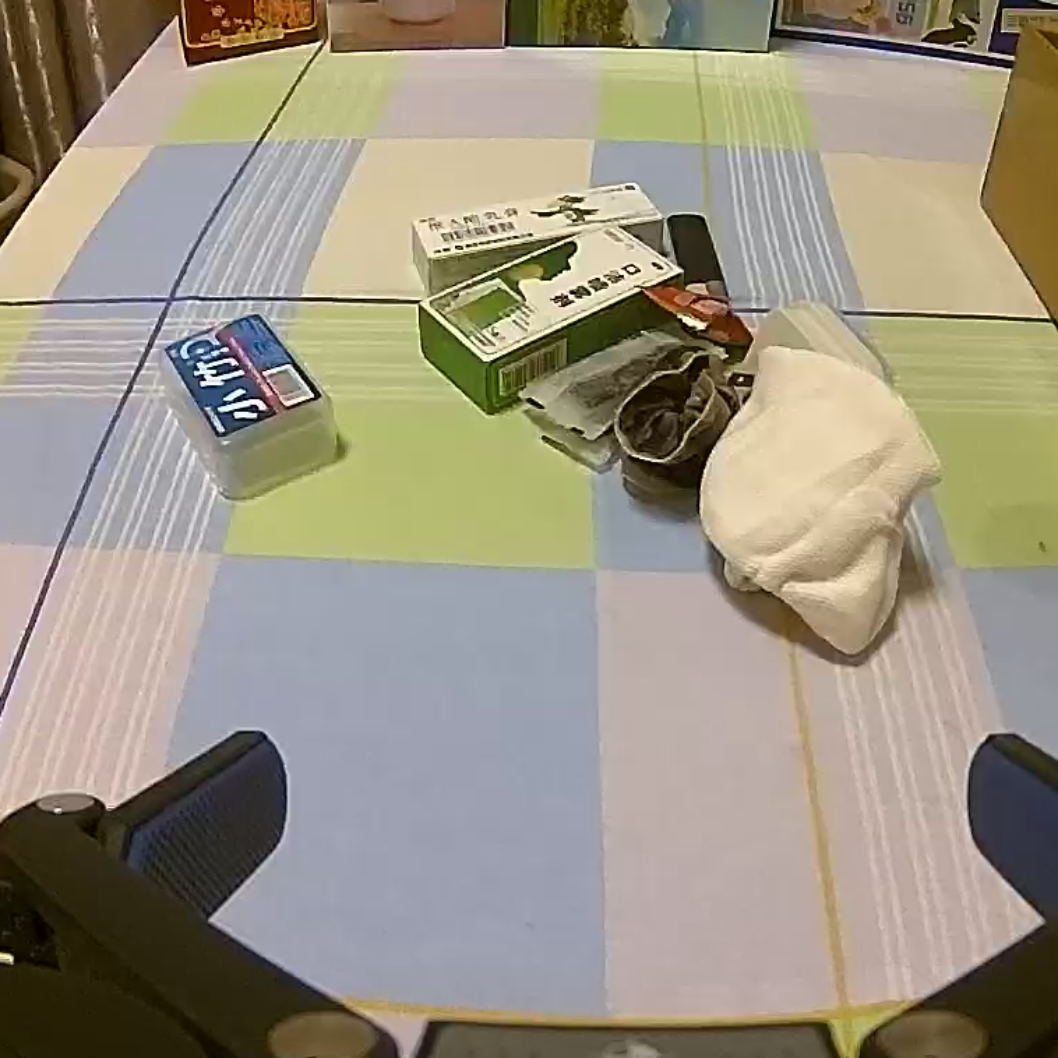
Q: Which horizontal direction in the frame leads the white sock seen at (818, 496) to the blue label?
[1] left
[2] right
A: [1]
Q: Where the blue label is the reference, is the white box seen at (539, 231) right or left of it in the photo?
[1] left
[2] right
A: [2]
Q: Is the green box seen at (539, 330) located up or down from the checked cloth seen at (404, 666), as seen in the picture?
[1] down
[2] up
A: [2]
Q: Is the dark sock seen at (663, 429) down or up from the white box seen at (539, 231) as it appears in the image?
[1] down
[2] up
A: [1]
